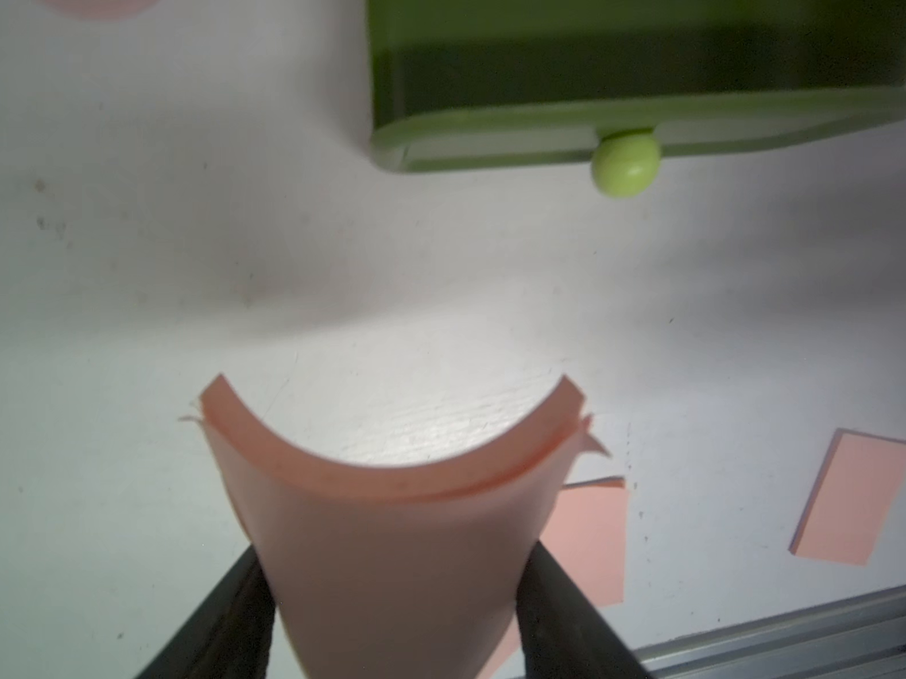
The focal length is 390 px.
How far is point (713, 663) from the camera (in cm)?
25.1
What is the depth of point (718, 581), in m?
0.239
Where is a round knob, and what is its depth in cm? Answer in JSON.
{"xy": [628, 154], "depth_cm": 14.2}
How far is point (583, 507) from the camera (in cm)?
22.0
